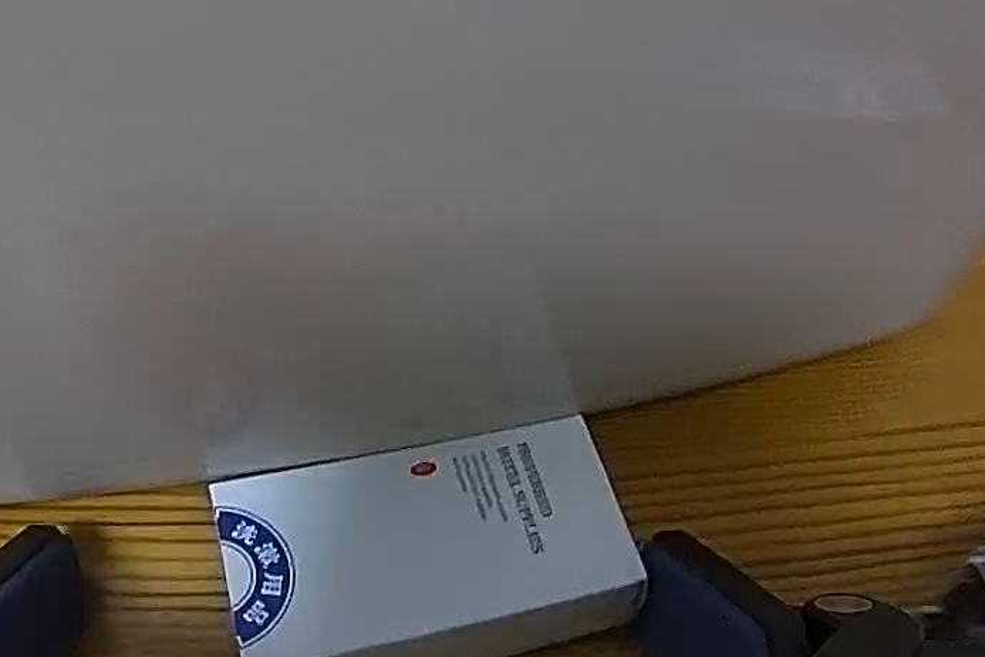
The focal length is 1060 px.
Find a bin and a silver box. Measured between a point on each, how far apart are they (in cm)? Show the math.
Bin: pixel (223, 103), depth: about 9.5 cm
Silver box: pixel (421, 572), depth: about 14.5 cm
Difference across the image: about 6.0 cm
Depth difference = 14.5 - 9.5 = 5.0 cm
Distance = sqrt(difference across the image^2 + depth difference^2) = sqrt(6.0^2 + 5.0^2) = 7.8 cm
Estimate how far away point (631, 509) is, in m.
0.166
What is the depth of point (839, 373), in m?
0.183
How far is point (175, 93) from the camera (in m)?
0.093
